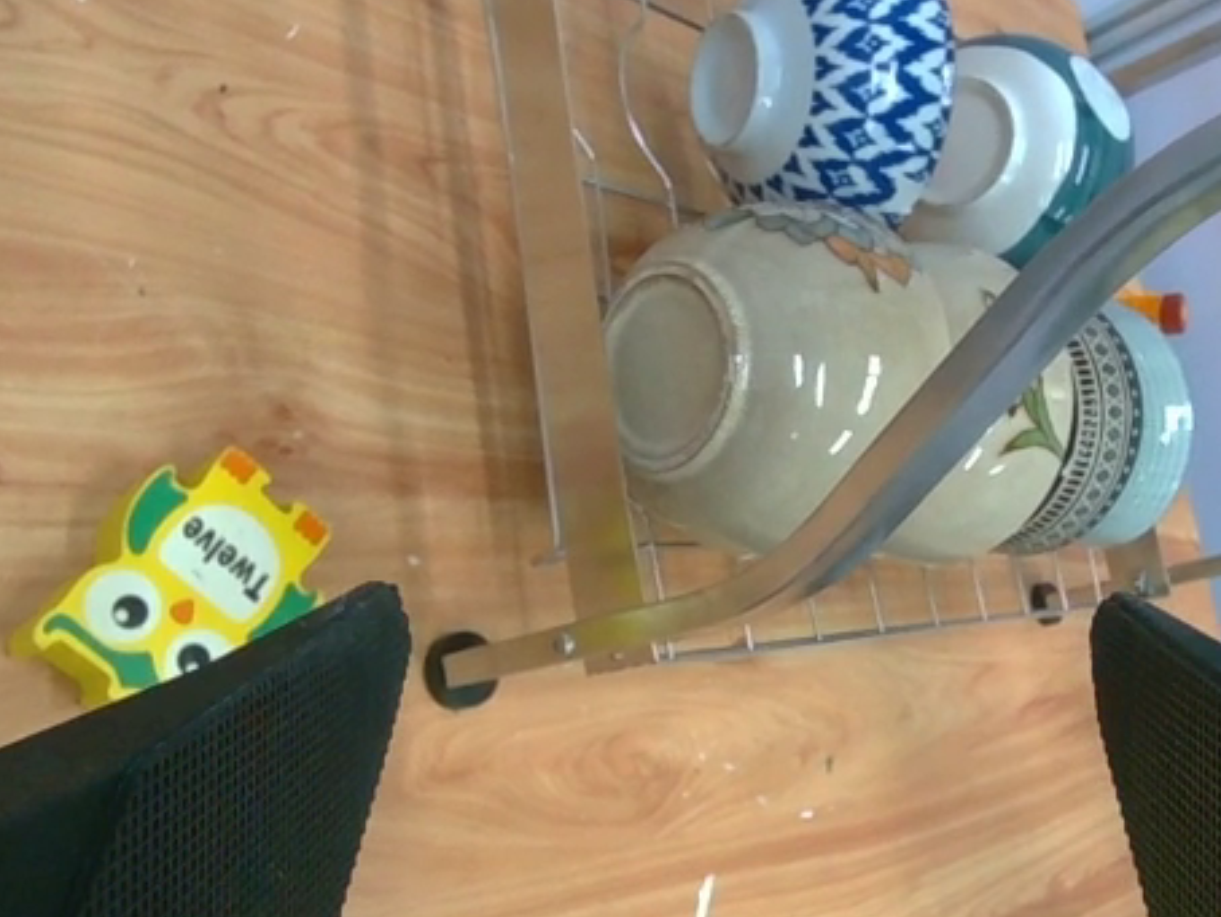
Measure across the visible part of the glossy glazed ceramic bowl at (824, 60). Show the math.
Real size ≈ 9.1 cm
Edges: (697, 50), (946, 90)
Size in pixels = √((946 − 697)² + (90 − 50)²) = 252 px
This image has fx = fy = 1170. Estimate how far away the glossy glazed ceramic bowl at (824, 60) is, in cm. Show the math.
Distance from the camera = focal length × real size ÷ size in pixels = 1170 × 9.1 ÷ 252 = 42.2 cm
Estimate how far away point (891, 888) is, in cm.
48.2
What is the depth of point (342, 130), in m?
0.375
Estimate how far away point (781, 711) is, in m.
0.460
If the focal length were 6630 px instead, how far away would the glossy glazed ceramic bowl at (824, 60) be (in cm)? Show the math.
Distance from the camera = focal length × real size ÷ size in pixels = 6630 × 9.1 ÷ 252 = 239.4 cm
